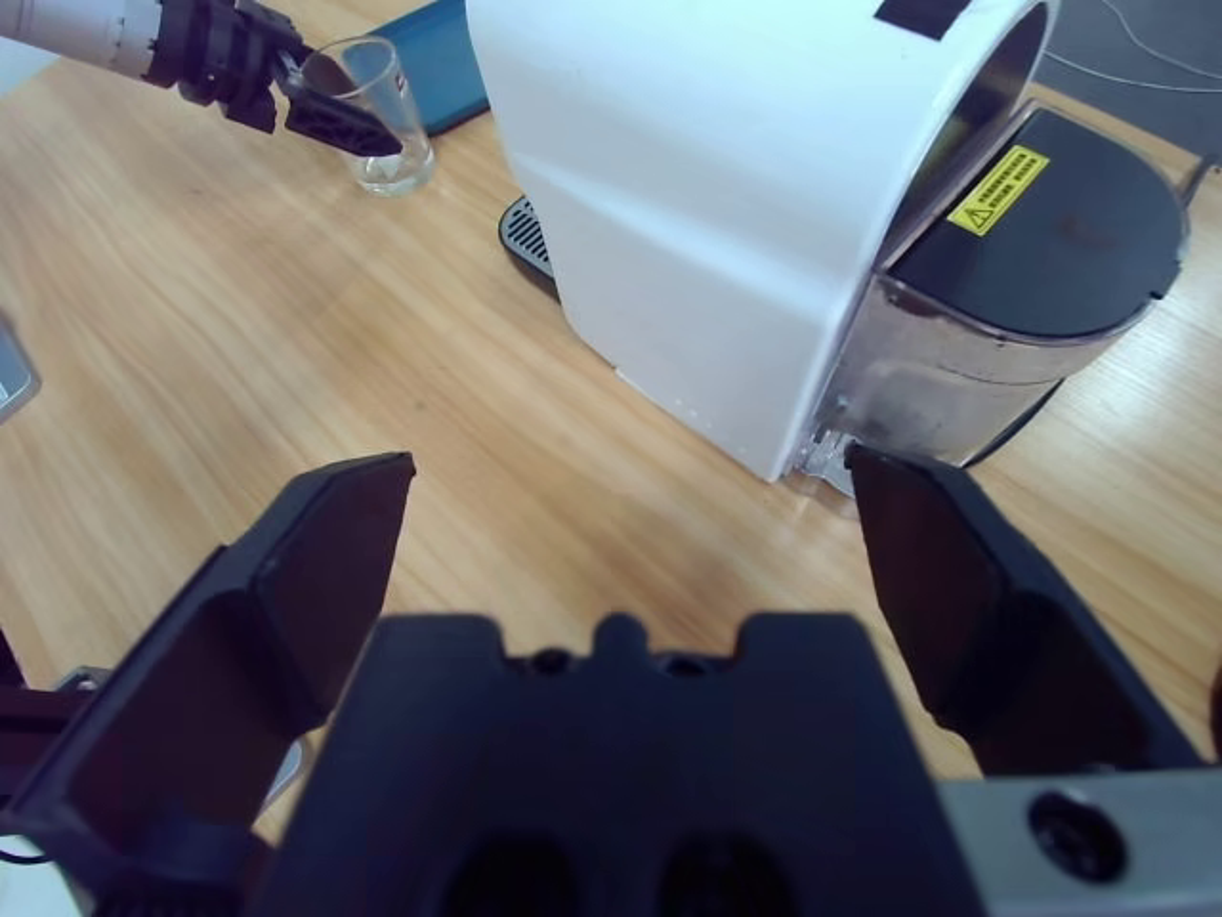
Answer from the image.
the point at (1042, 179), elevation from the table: 16.8 cm
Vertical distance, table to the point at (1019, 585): 23.3 cm
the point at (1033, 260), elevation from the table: 16.7 cm
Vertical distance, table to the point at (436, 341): 0.0 cm
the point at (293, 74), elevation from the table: 10.7 cm
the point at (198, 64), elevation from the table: 13.0 cm
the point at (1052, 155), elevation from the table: 16.8 cm
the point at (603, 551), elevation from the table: 0.0 cm
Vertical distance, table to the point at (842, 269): 16.4 cm
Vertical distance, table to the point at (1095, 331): 16.6 cm
